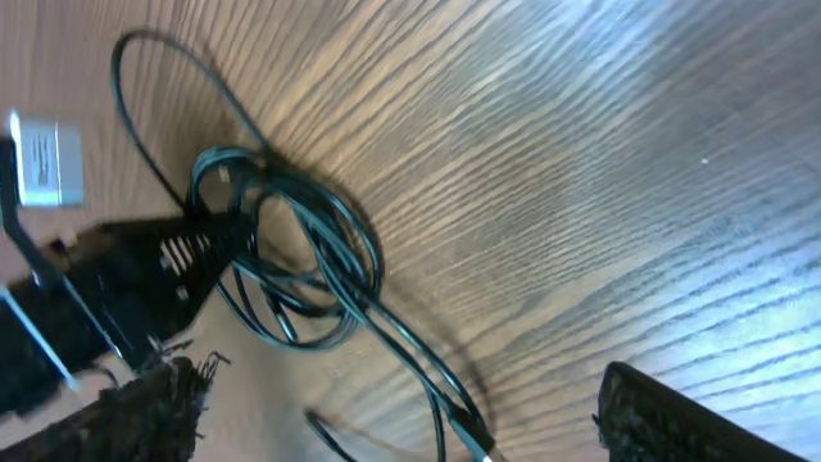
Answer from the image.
- which way should the gripper go, right or left, to give the silver-tipped plug seen at (473, 440) more room?
(A) left
(B) right
- A
- Is the gripper located right or left of the coil seen at (298, 262) in the camera view?
(A) right
(B) left
- A
- Which vertical image direction gets the gripper out of the way of the silver-tipped plug seen at (473, 440)?
(A) up
(B) down
- A
- To be placed on the silver-tipped plug seen at (473, 440), does the coil seen at (298, 262) have to go down or up in the frame?
(A) down
(B) up
- A
